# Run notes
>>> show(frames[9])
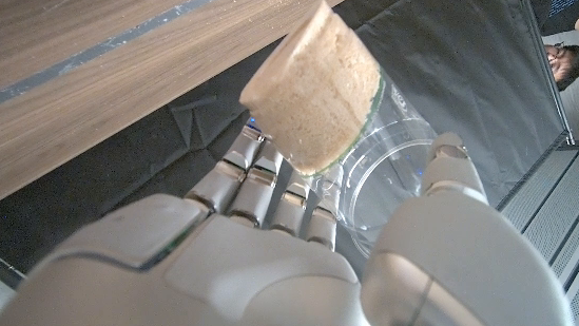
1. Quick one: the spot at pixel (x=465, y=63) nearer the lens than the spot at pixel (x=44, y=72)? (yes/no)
no
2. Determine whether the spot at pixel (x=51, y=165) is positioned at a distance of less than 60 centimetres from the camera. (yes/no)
yes
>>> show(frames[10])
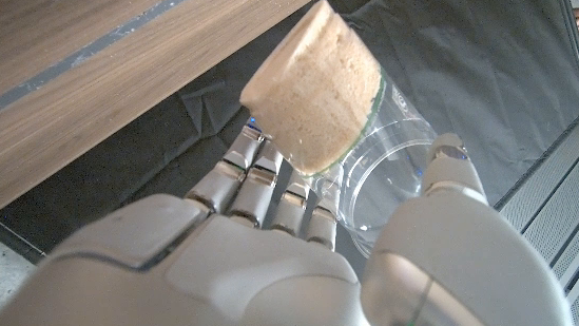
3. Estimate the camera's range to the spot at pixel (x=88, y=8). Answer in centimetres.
20.2 centimetres
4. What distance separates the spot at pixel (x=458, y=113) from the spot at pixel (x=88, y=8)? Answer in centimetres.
84.0 centimetres
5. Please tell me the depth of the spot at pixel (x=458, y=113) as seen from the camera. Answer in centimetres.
69.4 centimetres
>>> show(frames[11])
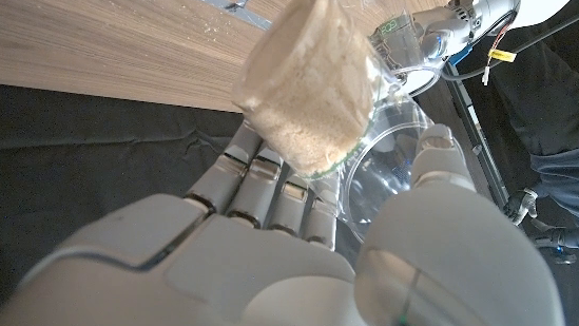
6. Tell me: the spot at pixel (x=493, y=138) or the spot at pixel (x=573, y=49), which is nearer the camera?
the spot at pixel (x=573, y=49)
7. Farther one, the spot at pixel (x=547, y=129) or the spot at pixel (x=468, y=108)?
the spot at pixel (x=468, y=108)
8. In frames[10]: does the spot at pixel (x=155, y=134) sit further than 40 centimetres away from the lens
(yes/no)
yes
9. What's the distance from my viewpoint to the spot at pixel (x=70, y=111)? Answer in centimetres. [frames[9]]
31.5 centimetres
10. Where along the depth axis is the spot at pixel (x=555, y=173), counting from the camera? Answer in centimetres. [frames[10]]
149.2 centimetres
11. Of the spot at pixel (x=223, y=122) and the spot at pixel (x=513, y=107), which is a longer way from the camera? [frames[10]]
the spot at pixel (x=513, y=107)
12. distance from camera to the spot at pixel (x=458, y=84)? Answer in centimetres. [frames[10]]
68.5 centimetres
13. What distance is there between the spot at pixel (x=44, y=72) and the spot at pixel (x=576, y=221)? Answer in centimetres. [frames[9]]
226.0 centimetres
